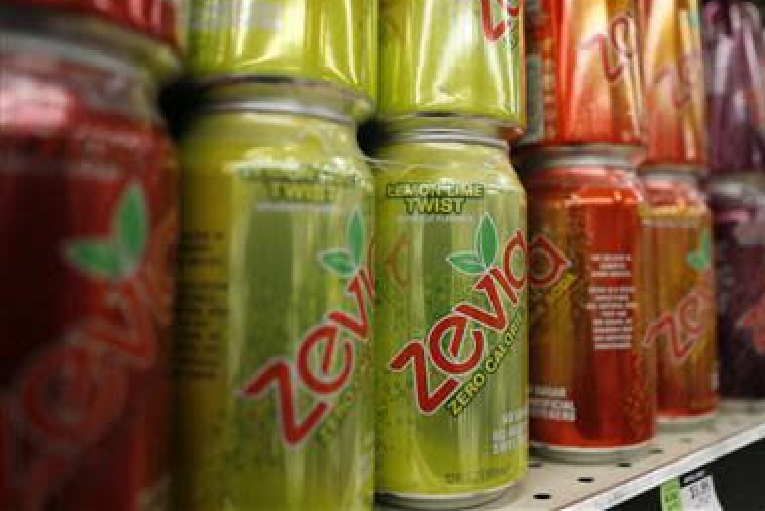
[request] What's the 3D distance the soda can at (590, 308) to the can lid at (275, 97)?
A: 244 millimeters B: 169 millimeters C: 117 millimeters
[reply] B
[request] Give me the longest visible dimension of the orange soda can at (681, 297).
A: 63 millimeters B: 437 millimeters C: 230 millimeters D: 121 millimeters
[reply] D
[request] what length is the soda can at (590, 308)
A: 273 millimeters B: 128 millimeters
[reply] B
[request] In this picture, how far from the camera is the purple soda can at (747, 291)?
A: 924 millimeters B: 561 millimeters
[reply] B
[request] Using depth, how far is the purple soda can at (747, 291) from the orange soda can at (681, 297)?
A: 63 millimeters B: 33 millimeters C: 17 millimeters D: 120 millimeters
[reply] A
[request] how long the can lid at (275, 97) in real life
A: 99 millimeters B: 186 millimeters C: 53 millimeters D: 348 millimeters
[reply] C
